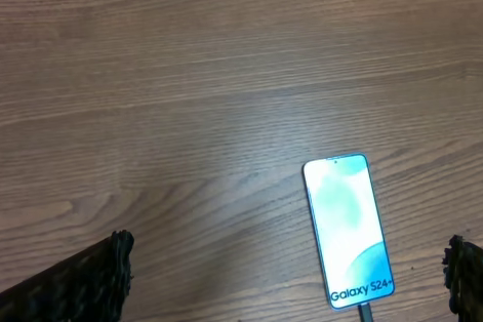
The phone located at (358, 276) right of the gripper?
Yes
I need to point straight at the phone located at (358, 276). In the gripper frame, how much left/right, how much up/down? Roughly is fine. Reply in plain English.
In the end effector's frame, pointing the fingers straight at the phone located at (358, 276) calls for a shift of 0.07 m right and 0.22 m down.
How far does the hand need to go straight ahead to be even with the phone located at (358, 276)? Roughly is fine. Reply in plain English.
To be level with the phone located at (358, 276), the gripper must still advance 0.18 m.
